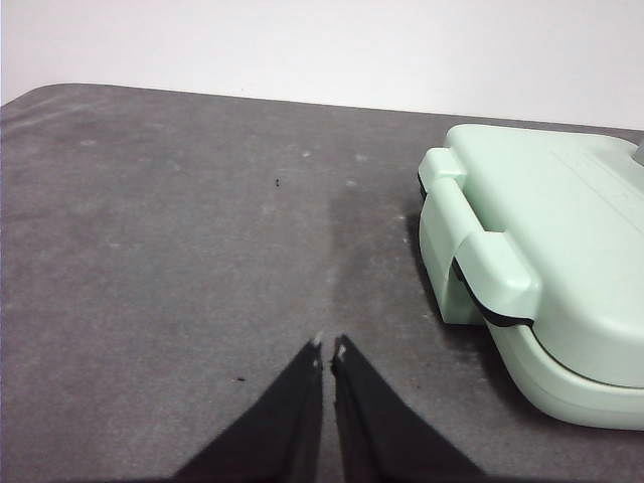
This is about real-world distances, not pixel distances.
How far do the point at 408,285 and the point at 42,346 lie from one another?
0.237m

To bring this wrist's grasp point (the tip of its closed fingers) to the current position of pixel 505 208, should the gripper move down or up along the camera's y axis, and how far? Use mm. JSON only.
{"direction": "up", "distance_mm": 49}

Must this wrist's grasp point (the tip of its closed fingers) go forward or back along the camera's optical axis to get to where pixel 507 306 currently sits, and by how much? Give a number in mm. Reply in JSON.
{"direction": "forward", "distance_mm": 101}

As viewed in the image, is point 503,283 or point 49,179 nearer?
point 503,283

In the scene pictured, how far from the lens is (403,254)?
374mm

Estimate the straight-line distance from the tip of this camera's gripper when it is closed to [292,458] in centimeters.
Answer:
4.6

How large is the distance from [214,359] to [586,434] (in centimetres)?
20.8

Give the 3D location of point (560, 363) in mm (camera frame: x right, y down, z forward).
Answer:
(106, 56, 210)

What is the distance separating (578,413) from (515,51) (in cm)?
59.7

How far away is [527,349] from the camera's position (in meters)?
0.224

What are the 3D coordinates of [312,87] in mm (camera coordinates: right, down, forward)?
(-26, -232, 686)

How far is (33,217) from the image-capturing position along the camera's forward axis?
1.209ft

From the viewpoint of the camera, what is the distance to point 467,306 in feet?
0.948

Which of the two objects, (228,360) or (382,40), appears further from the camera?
(382,40)

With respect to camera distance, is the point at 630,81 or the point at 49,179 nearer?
the point at 49,179

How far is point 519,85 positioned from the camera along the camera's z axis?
27.40 inches

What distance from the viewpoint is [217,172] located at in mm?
468

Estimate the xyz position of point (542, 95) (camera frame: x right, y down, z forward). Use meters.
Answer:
(0.328, -0.226, 0.706)

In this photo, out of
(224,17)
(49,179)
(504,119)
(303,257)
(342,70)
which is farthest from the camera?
(504,119)

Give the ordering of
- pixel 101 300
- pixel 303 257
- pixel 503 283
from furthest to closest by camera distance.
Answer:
pixel 303 257, pixel 101 300, pixel 503 283

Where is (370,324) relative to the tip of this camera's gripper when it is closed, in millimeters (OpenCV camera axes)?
(26, 25, 179)

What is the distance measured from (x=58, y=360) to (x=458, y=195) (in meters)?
0.260

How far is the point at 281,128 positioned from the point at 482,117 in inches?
13.06

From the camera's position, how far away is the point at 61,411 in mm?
230

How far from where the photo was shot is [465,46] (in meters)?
0.663

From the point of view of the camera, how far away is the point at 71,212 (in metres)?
0.379

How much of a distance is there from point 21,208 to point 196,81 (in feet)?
1.207
